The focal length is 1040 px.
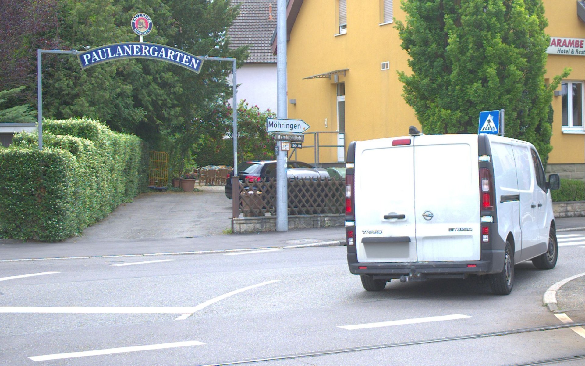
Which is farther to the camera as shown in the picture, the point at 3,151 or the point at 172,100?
the point at 172,100

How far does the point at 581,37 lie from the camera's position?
31558 mm

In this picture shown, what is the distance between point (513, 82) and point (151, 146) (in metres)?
15.1

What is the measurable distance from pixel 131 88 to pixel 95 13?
272 cm

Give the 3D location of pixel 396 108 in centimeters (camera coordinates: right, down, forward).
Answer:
(322, -214, 3165)

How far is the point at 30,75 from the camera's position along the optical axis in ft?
98.1

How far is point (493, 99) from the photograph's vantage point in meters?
26.7

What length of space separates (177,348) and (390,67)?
23608 millimetres

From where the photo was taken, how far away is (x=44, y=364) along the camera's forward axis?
853 centimetres

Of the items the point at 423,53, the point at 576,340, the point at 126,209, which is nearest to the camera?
the point at 576,340

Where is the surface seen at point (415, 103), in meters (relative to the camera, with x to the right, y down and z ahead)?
(3.43, -2.06, 28.62)

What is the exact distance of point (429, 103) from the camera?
2839cm

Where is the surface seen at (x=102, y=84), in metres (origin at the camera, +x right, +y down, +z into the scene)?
(-6.27, -3.12, 34.79)

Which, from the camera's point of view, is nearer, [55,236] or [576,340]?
[576,340]

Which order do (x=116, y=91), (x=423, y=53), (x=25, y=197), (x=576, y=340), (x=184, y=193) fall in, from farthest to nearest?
(x=184, y=193) → (x=116, y=91) → (x=423, y=53) → (x=25, y=197) → (x=576, y=340)

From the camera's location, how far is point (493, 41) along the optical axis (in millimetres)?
26730

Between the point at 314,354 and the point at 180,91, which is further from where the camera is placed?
the point at 180,91

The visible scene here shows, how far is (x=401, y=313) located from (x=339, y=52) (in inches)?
957

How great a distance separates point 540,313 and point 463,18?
1772 cm

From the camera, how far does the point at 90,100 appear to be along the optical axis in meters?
32.5

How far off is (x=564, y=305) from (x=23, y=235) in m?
13.3

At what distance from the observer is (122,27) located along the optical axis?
34086 millimetres

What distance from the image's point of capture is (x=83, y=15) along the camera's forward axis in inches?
1316
